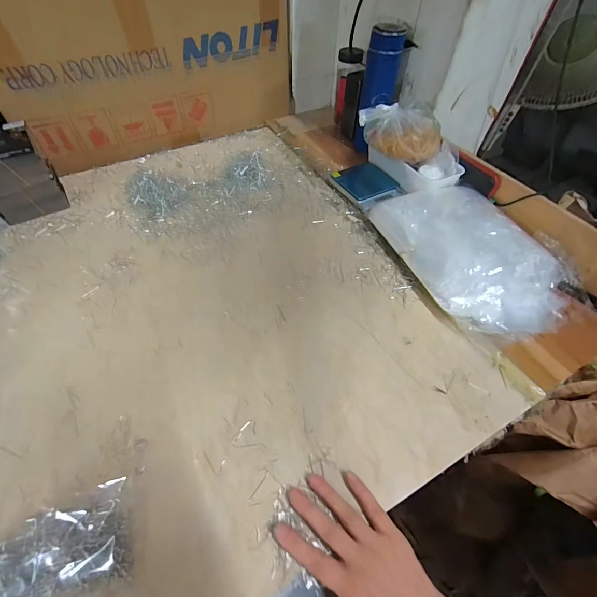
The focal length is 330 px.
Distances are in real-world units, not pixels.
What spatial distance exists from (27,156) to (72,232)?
0.12 meters

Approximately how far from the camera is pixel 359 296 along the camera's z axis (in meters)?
0.50

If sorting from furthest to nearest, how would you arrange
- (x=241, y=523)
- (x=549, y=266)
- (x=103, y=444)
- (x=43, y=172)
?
1. (x=43, y=172)
2. (x=549, y=266)
3. (x=103, y=444)
4. (x=241, y=523)

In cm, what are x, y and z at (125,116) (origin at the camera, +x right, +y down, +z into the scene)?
(-34.9, -36.5, 65.5)

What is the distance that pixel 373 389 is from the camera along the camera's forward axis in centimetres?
40.9

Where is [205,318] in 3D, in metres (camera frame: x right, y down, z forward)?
(-0.134, 0.030, 0.473)

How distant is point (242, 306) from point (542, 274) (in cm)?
43.9

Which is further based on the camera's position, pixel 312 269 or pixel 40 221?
pixel 40 221

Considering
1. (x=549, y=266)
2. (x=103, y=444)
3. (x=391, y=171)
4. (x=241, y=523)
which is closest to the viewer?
(x=241, y=523)

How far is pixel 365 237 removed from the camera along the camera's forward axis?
1.875ft

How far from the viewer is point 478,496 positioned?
0.64 meters

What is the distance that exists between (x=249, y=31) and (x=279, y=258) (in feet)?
1.62

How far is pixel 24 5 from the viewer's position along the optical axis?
487 mm

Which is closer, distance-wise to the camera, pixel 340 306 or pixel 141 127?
pixel 340 306

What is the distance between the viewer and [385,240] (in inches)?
21.89

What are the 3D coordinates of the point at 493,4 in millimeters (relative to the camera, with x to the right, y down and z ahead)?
(312, -471, 522)

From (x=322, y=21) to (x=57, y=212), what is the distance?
0.68 meters

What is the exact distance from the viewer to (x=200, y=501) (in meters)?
0.33

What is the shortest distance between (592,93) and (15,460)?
1311 mm

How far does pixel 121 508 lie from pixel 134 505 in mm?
12

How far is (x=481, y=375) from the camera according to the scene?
1.374 feet

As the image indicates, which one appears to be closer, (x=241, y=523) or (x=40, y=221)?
(x=241, y=523)

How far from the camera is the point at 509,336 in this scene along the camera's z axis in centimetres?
45.4
